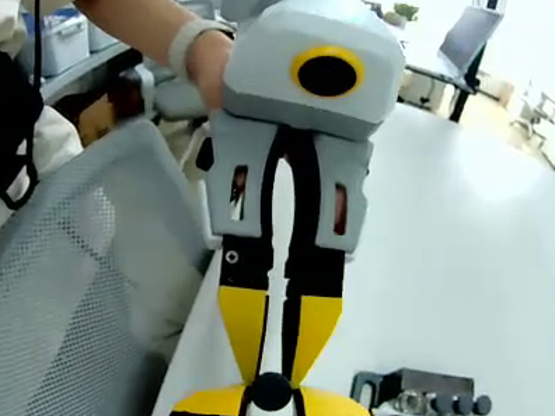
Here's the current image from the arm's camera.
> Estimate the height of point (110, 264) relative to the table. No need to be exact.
5 centimeters.
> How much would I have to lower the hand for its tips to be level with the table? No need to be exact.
13 centimeters.
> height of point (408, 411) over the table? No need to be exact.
5 centimeters.
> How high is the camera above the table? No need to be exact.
26 centimeters.
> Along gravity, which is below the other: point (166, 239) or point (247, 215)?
Point (166, 239).
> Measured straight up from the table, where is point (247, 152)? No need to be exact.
18 centimeters.
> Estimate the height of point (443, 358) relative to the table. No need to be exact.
0 centimeters.
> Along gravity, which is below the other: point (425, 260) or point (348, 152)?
Point (425, 260).
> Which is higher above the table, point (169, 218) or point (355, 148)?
Point (355, 148).
